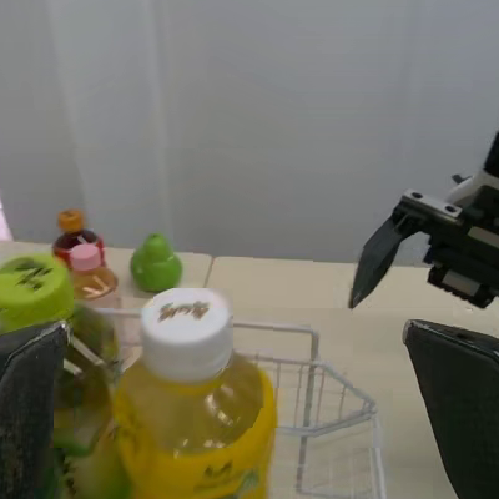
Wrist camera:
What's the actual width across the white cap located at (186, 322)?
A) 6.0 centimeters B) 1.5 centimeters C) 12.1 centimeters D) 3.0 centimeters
D) 3.0 centimeters

